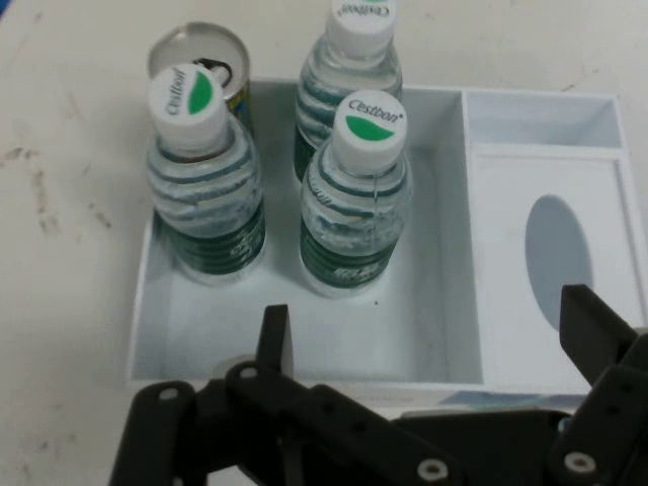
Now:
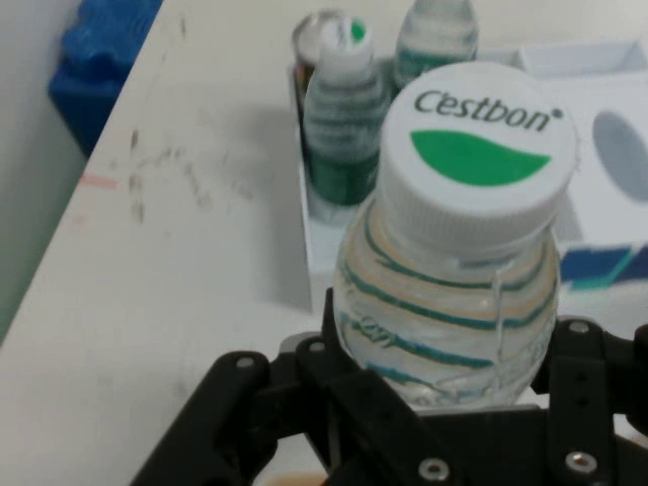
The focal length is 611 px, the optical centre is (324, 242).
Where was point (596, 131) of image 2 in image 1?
[532, 218]
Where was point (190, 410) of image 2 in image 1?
on the gripper
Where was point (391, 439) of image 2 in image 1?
on the gripper
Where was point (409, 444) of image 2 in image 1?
on the gripper
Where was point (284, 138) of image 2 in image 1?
hidden
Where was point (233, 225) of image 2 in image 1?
[80, 262]
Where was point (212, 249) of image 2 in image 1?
[46, 293]
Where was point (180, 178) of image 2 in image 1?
[25, 189]
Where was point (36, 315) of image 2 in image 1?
out of view
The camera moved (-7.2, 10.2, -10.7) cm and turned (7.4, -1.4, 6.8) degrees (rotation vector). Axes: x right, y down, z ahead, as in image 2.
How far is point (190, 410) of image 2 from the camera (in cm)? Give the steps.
In image 1: it moves with the camera, so can't triangulate
Estimated depth ≈ 12.1 cm
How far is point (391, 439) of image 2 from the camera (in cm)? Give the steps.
In image 1: it moves with the camera, so can't triangulate
Estimated depth ≈ 10.1 cm
